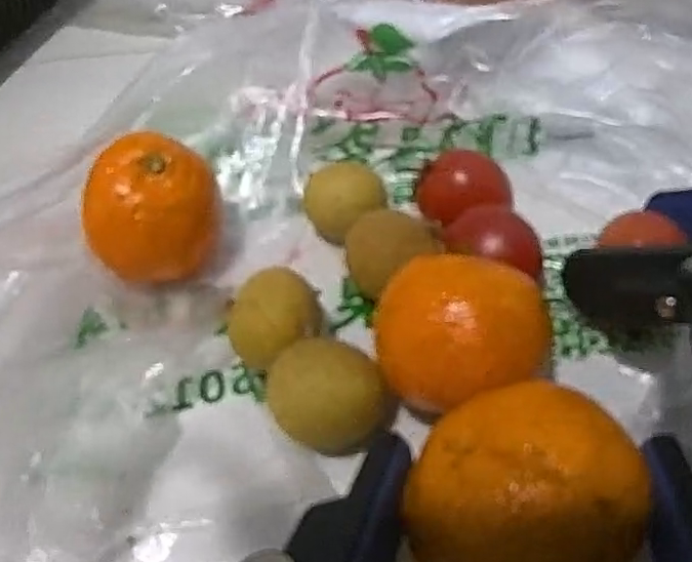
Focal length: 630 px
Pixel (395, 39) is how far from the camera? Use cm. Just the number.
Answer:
21.5
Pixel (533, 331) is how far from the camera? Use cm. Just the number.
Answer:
12.5
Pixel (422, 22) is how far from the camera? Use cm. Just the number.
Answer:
21.3
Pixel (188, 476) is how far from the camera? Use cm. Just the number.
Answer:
14.6
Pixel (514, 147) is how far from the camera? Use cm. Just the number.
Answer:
22.3
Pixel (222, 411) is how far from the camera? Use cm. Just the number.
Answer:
15.9
